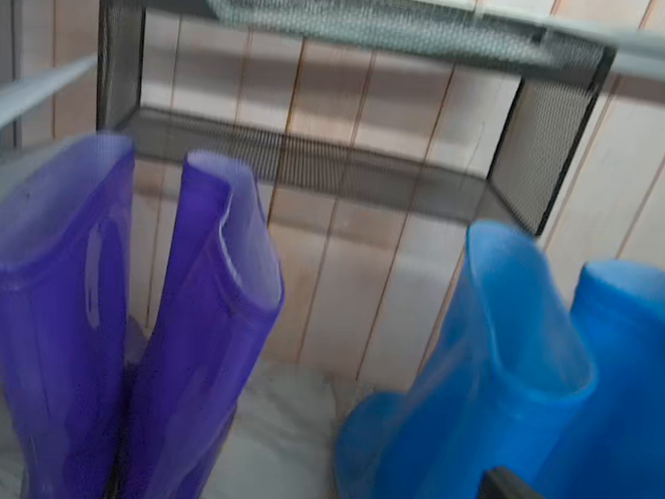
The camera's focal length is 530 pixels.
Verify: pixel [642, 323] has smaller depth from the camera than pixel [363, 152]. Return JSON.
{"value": true}
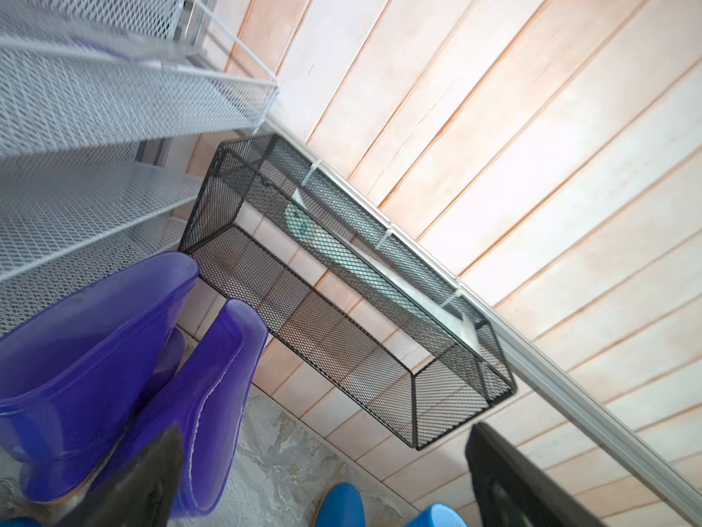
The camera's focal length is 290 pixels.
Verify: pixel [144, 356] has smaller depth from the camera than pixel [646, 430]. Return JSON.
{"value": true}
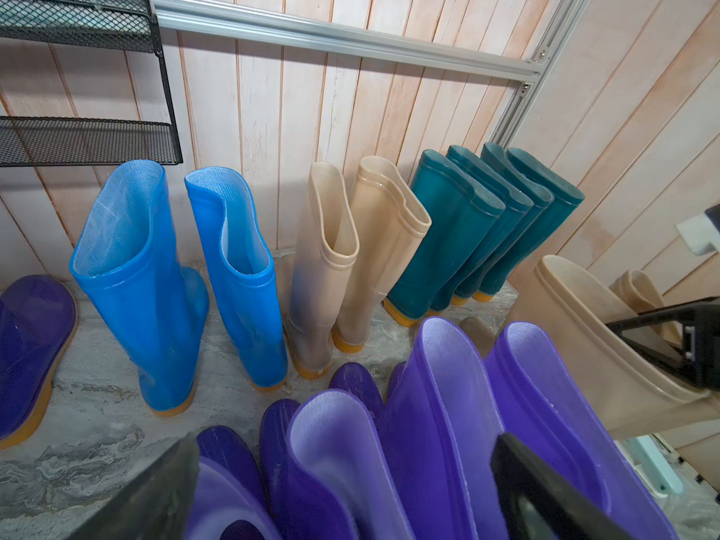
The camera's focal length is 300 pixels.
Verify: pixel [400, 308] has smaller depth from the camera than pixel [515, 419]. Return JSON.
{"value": false}
